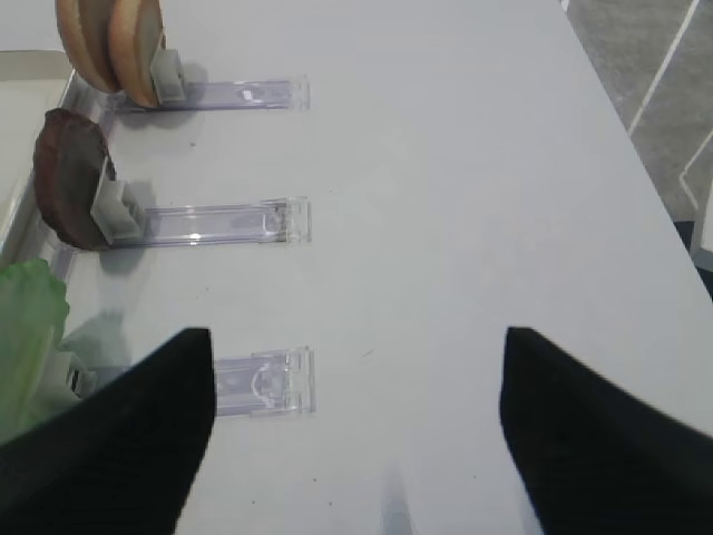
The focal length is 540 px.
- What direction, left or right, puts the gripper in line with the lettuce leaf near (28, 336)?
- The answer is left.
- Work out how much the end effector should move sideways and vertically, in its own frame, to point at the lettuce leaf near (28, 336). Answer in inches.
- Move 5.9 in to the left and 2.3 in down.
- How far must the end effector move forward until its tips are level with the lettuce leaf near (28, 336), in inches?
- Approximately 4.5 in.
